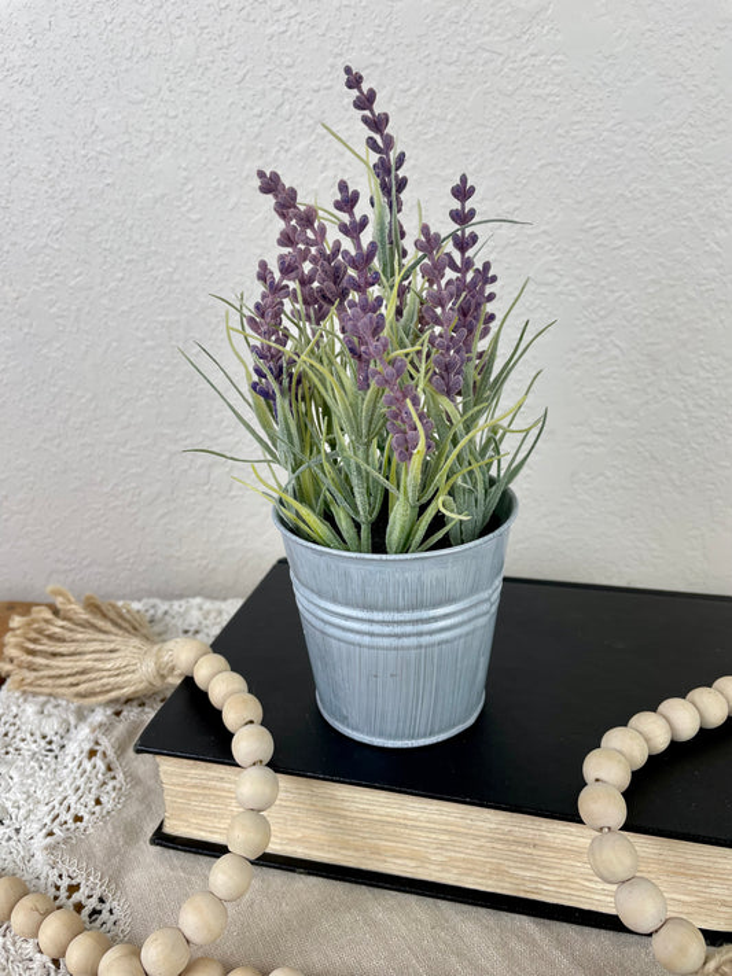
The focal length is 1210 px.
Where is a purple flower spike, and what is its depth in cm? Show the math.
Location: (381, 150)
Edge pixels: (349, 65), (405, 256)
Apparent span = √((405 − 349)² + (256 − 65)²) = 199 px
Actual span ≈ 6.9 cm
Depth = focal length × actual span / apparent span = 1210 × 6.9 / 199 = 42.0 cm
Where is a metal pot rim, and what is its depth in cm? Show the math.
Location: (404, 553)
Edge pixels: (283, 534), (508, 529)
Apparent span = √((508 − 283)² + (534 − 529)²) = 225 px
Actual span ≈ 7.9 cm
Depth = focal length × actual span / apparent span = 1210 × 7.9 / 225 = 42.5 cm
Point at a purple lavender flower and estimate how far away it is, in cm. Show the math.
Location: (453, 297)
Edge pixels: (453, 401), (462, 176)
Apparent span = √((462 − 453)² + (401 − 176)²) = 225 px
Actual span ≈ 7.7 cm
Depth = focal length × actual span / apparent span = 1210 × 7.7 / 225 = 41.4 cm
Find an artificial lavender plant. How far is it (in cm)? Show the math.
Location: (375, 367)
Edge pixels: (346, 66), (400, 548)
Apparent span = √((400 − 346)² + (548 − 66)²) = 485 px
Actual span ≈ 17.3 cm
Depth = focal length × actual span / apparent span = 1210 × 17.3 / 485 = 43.2 cm
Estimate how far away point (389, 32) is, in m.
0.570
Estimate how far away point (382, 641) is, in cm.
44.1
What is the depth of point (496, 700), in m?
0.493
